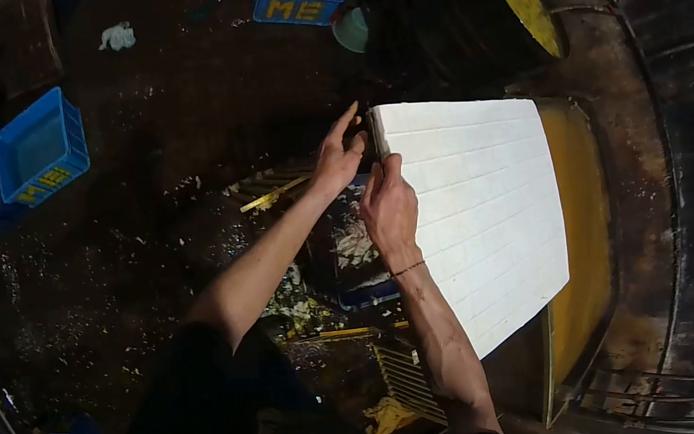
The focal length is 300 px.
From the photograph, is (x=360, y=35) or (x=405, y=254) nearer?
(x=405, y=254)

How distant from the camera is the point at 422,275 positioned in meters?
0.345

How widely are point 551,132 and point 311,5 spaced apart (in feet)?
4.394

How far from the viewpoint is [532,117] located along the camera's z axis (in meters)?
0.597

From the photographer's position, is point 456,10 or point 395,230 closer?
point 395,230

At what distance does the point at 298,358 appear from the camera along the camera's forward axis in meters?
1.280

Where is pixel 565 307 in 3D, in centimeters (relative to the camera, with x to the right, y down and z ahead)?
(98.1, 43.7, 101.9)

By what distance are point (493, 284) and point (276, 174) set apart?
103.6cm

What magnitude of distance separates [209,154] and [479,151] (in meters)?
1.158

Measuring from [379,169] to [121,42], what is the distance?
154.2 cm

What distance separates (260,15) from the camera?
1256 millimetres

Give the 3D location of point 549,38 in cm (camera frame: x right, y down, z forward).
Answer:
(71.6, -62.0, 71.2)

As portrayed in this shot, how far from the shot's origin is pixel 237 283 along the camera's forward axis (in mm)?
298

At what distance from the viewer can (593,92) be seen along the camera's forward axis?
1026 mm

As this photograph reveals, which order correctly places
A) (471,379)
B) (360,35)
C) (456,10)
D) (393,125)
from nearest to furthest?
(471,379)
(393,125)
(456,10)
(360,35)

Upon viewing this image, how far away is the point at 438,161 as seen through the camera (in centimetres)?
46.7

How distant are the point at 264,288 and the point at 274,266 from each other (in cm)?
2.8

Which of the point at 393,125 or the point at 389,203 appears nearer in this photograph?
the point at 389,203

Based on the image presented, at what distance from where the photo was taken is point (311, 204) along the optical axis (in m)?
0.387

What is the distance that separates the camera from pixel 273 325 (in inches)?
48.99

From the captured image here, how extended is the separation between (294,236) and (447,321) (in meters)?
0.219

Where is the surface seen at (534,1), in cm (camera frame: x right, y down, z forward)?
(71.4, -81.3, 72.3)

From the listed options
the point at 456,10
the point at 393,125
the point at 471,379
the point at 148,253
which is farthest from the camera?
the point at 148,253
